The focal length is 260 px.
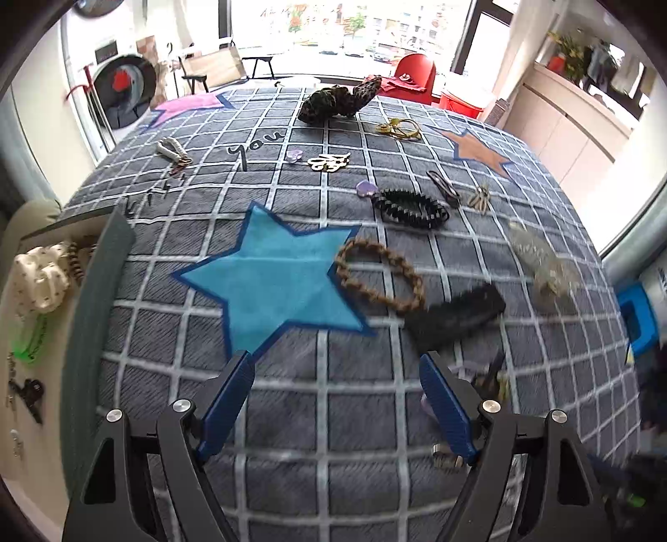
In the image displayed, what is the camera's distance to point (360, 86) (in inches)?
9.94

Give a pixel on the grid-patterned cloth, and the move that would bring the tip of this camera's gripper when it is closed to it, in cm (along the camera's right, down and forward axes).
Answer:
[291, 437], offset (-2.3, 4.3, -1.6)

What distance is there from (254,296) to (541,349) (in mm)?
217

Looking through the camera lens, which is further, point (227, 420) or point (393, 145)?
point (393, 145)

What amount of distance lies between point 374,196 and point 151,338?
0.629 feet

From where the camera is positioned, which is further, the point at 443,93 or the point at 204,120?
the point at 443,93

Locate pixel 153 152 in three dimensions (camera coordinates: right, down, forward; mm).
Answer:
(-231, -167, 232)

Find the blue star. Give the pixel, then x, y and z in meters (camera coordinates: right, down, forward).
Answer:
(274, 284), at (-0.038, -0.001, 0.158)

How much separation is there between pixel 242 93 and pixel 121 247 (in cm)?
36.7

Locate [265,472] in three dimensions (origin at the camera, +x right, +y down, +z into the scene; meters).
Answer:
(-0.036, 0.096, 0.103)

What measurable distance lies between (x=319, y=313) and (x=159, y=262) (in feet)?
0.414

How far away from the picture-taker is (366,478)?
0.347ft

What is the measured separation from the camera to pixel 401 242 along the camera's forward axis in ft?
0.609

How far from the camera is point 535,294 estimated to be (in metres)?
0.177

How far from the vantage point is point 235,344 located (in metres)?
0.136

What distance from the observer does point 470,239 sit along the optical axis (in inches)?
7.76

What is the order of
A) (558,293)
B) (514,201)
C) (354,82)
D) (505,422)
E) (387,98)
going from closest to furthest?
(505,422), (558,293), (514,201), (387,98), (354,82)

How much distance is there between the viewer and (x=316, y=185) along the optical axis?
209mm

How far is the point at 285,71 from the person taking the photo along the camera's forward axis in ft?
4.680
